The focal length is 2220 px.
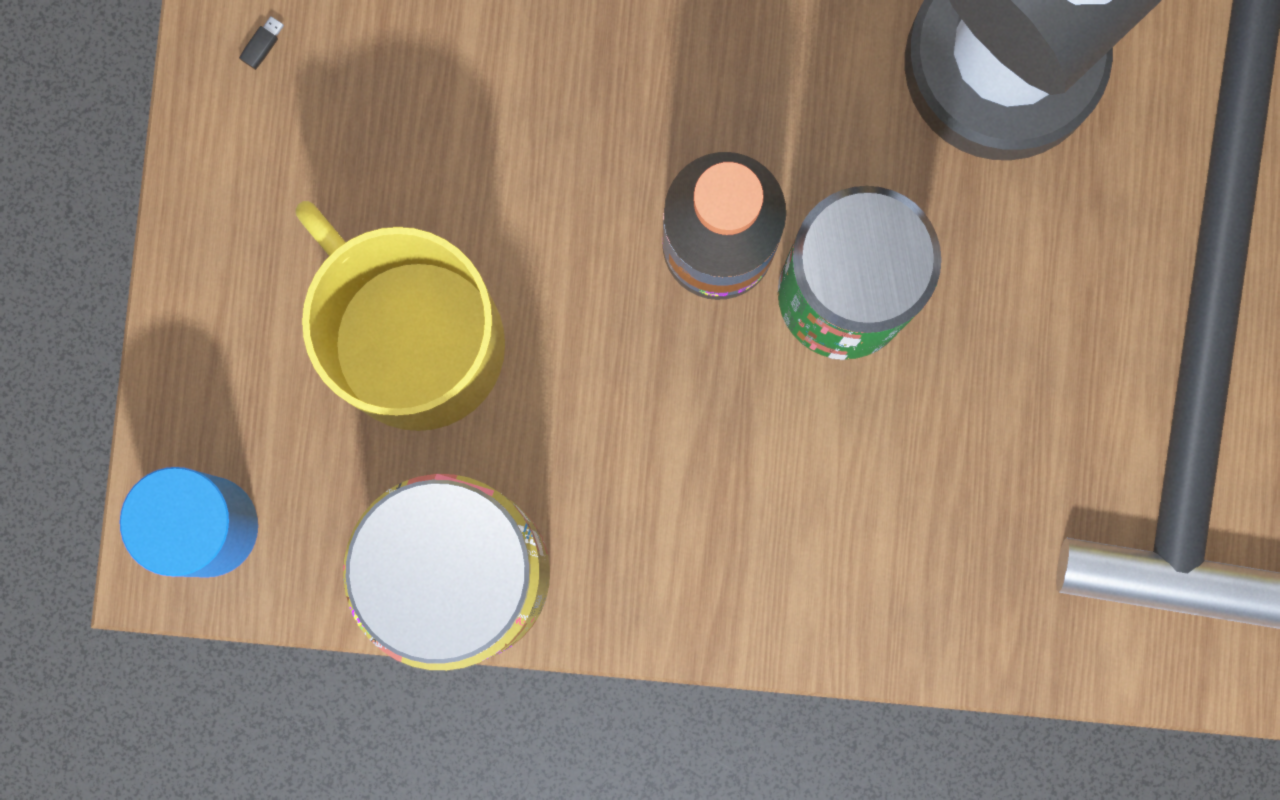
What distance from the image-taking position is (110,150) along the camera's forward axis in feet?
6.660

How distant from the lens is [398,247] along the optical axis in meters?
1.045

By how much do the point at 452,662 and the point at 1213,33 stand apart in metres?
0.497

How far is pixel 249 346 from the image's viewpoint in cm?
110.1

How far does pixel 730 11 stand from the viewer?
1115 millimetres

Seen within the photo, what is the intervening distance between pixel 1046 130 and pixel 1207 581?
0.756ft

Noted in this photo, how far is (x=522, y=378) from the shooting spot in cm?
109.9

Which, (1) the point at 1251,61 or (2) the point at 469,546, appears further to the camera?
(1) the point at 1251,61

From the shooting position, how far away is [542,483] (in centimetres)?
109.5

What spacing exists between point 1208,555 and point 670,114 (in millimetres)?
344

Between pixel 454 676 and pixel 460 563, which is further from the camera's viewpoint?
pixel 454 676

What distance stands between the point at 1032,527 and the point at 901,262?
7.24 inches

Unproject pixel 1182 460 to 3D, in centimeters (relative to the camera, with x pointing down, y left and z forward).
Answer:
(2.9, -26.2, 107.2)

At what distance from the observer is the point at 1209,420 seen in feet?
3.515

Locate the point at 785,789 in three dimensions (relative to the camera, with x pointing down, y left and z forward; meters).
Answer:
(0.348, -0.130, 1.979)

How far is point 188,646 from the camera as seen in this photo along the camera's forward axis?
78.38 inches
